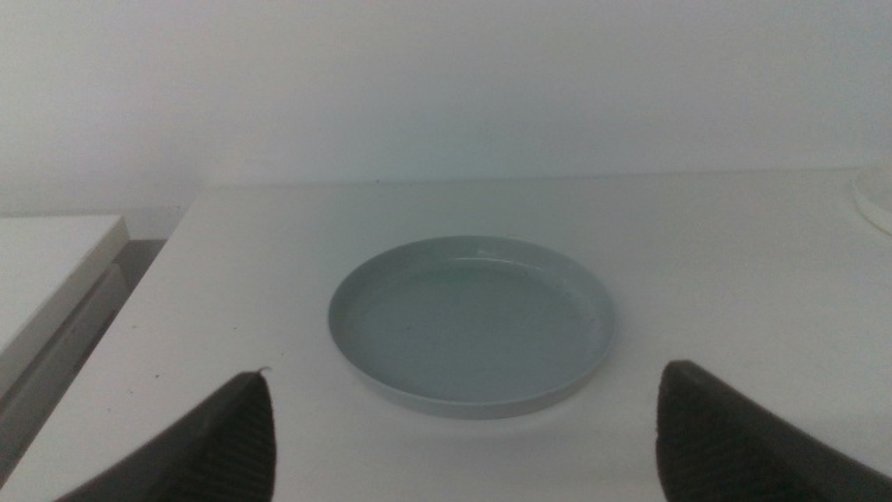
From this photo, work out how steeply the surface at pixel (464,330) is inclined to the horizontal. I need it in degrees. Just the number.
1
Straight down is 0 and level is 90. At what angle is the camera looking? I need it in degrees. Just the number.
60
